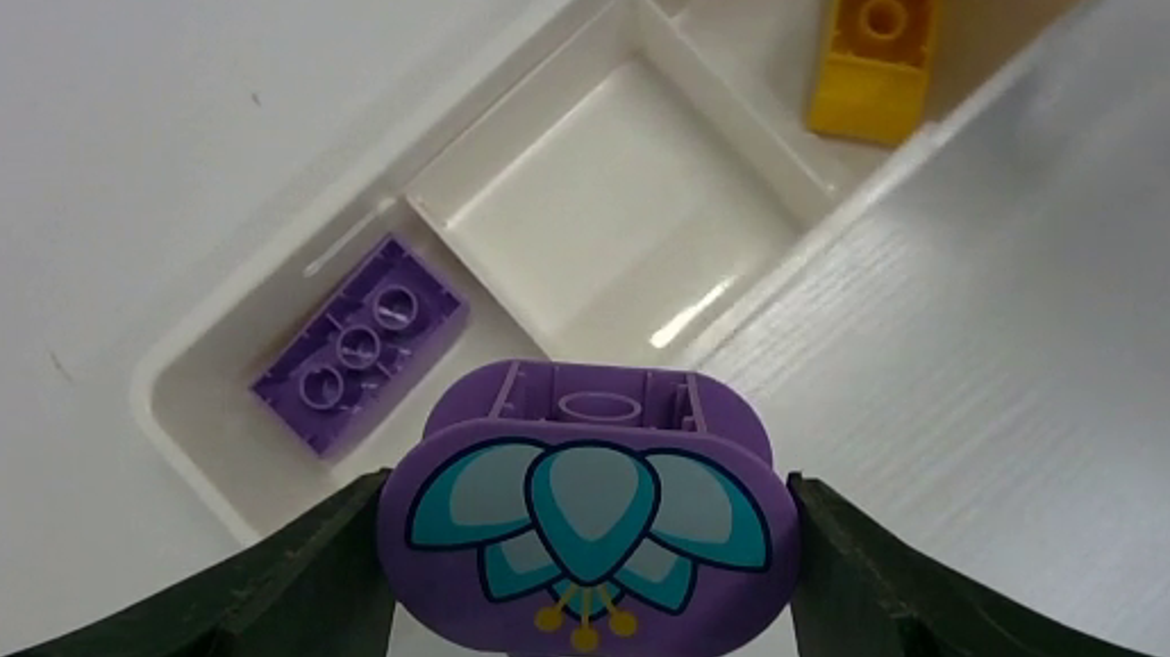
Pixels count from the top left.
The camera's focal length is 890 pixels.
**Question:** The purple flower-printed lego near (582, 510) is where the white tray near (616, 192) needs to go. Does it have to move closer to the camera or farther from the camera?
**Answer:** Closer.

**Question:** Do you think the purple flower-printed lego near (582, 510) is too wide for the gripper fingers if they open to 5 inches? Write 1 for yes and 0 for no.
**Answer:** 0

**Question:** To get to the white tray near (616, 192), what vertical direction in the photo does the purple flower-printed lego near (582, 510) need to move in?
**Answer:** Up.

